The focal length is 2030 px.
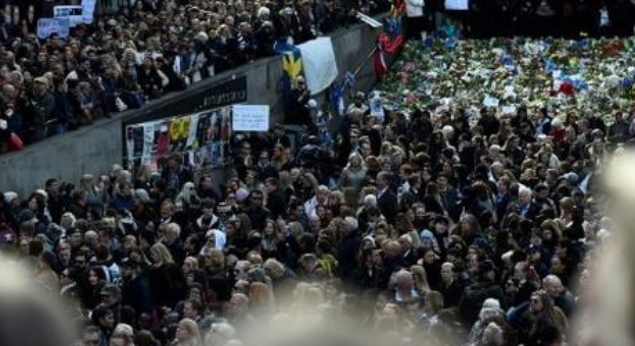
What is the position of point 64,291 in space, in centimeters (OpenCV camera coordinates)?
(-220, 103, 1765)

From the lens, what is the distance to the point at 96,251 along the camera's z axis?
63.4 ft

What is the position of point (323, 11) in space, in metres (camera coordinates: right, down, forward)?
(0.11, -3.21, 40.40)

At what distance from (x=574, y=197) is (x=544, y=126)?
1009 cm

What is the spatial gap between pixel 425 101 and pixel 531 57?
279 cm

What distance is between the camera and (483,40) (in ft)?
139

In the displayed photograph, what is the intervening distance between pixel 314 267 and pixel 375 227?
6.16 ft

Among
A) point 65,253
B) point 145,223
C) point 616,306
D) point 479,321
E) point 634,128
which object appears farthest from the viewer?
point 634,128

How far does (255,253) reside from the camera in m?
18.0

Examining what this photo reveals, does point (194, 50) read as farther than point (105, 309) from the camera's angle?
Yes

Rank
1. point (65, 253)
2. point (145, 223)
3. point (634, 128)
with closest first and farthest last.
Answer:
1. point (65, 253)
2. point (145, 223)
3. point (634, 128)

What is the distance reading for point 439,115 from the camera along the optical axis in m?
33.6

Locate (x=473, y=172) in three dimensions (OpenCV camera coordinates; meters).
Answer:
(1.93, -0.01, 25.04)

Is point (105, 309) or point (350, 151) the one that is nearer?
point (105, 309)

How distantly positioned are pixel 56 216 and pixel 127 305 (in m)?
6.34

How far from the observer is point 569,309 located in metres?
15.7

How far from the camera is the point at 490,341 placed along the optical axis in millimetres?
14371

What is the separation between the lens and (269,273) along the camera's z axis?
682 inches

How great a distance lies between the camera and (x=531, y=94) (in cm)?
3802

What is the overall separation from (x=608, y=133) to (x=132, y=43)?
845cm

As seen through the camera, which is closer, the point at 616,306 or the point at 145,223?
the point at 616,306

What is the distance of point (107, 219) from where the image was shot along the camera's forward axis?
69.5 ft

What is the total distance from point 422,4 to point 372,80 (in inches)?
97.8
